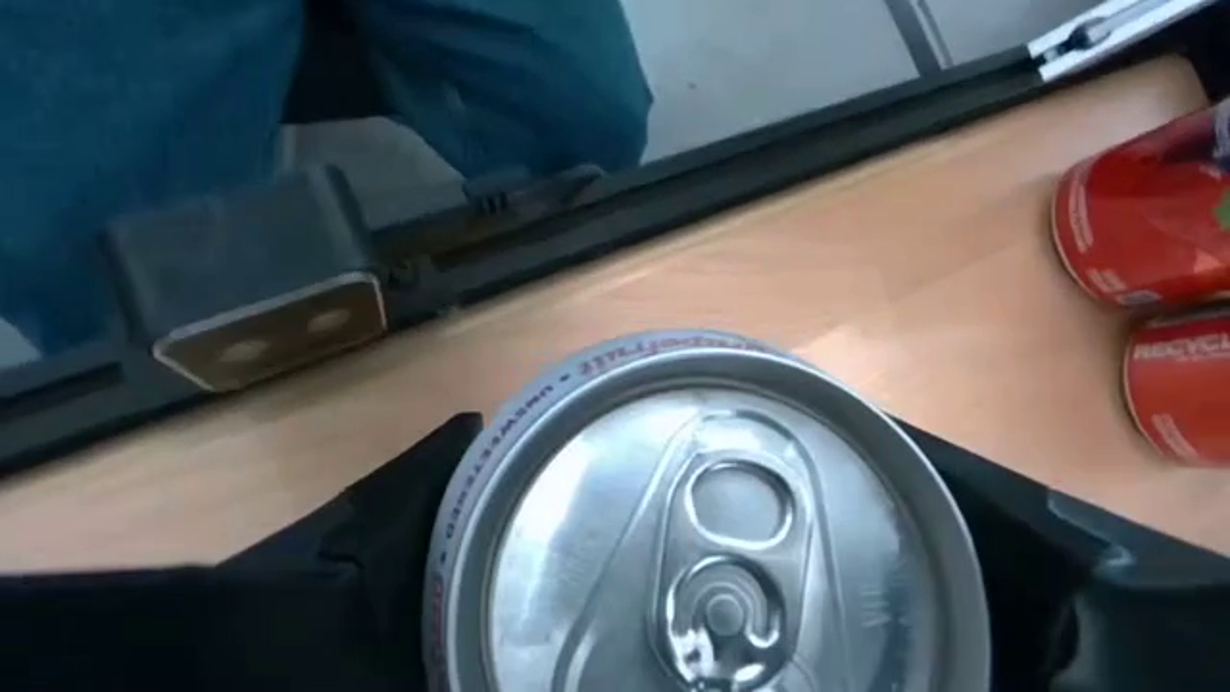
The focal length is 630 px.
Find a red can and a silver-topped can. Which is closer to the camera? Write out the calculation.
Red can: at (1142, 198), depth ≈ 23.1 cm
Silver-topped can: at (702, 537), depth ≈ 6.8 cm
Comparison: 6.8 < 23.1
Answer: silver-topped can
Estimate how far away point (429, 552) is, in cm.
7.6
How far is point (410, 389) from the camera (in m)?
0.175
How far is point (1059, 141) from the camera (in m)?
0.270
